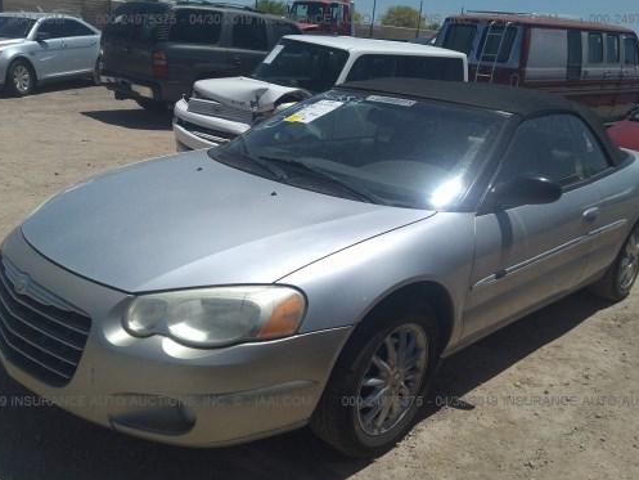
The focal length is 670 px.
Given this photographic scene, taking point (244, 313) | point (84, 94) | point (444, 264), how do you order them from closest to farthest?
point (244, 313) < point (444, 264) < point (84, 94)

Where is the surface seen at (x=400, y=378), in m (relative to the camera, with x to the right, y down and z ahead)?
(0.37, 0.63, 3.03)

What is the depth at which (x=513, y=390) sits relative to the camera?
3688 mm

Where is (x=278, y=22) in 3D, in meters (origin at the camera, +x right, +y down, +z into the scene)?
(-0.70, -3.70, 11.44)

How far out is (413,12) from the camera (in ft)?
126

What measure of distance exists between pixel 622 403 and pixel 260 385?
2.28 m

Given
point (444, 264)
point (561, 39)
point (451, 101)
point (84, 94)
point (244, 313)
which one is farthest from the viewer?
point (84, 94)

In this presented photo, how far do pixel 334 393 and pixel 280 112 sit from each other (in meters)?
2.24

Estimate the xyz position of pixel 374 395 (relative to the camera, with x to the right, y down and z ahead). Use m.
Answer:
(0.24, 0.68, 2.91)

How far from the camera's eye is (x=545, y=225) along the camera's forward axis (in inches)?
143

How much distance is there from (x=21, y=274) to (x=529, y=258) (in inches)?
97.3

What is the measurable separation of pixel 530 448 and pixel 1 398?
2.51 m

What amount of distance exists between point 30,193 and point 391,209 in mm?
4375

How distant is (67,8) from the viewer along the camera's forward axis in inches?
928

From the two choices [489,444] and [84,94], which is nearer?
[489,444]

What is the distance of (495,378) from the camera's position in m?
3.81

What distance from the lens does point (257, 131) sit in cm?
415

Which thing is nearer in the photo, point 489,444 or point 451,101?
point 489,444

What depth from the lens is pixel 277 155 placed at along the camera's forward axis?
12.4 ft

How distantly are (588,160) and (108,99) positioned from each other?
1072cm

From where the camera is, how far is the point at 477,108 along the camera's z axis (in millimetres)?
3736

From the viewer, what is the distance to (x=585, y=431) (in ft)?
11.0

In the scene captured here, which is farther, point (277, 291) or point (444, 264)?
point (444, 264)
